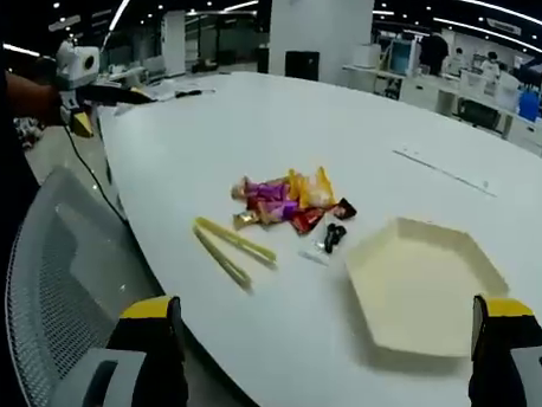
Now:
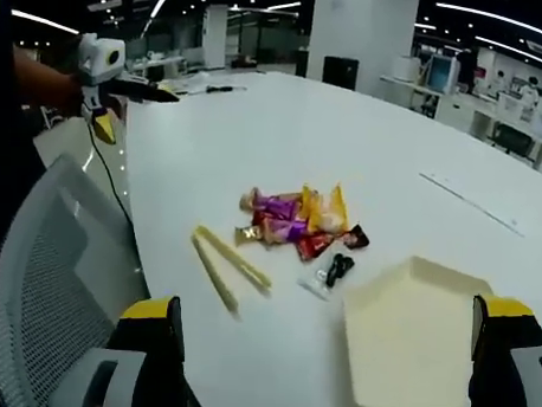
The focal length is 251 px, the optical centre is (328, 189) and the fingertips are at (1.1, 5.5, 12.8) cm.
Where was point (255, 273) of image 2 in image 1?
[259, 250]
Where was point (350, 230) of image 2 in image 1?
[338, 203]
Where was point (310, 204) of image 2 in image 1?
[298, 185]
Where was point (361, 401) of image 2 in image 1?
[379, 341]
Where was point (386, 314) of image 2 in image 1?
[383, 269]
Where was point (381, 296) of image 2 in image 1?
[376, 254]
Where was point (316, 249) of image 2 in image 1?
[310, 222]
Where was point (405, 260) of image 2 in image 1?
[391, 222]
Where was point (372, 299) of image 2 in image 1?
[368, 258]
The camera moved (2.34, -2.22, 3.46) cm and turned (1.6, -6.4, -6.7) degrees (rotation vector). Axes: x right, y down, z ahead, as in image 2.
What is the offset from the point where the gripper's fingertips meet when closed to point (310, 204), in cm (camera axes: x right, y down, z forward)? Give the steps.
Match in image 1: (298, 185)
Lens distortion: small
With the camera's turn undone = (298, 185) rotated by (-1.6, 6.4, 6.7) degrees = (326, 190)
Shift in x = 326 - 310 = 16 px
Pixels from centre = 326 - 328 = -2 px
Depth = (focal length · move right - pixels from centre · move ahead) / shift = (251 · 2.34 - (-2) · 3.46) / 16 = (587.34 - (-6.92)) / 16 = 594.26 / 16 = 37.1 cm
Right of the camera = (x - centre x) · depth / focal length = (310 - 328) · 37.1 / 251 = -2.7 cm
Down from the camera = (y - centre y) · depth / focal length = (204 - 189) · 37.1 / 251 = 2.2 cm
Offset = (right, down, depth) - fingertips = (-2.7, 2.2, 37.1) - (1.1, 5.5, 12.8) = (-3.8, -3.3, 24.3) cm
Would closing now pinch that exact spot? no
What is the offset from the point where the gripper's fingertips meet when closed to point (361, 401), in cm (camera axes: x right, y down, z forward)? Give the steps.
Match in image 1: (379, 341)
Lens distortion: too large to triangulate
Depth by eye ≈ 14.4 cm
Right of the camera ≈ 2.7 cm
Down from the camera ≈ 16.8 cm
Offset = (right, down, depth) - fingertips = (2.7, 16.8, 14.4) - (1.1, 5.5, 12.8) = (1.6, 11.3, 1.6) cm
Would closing now pinch that exact spot? no
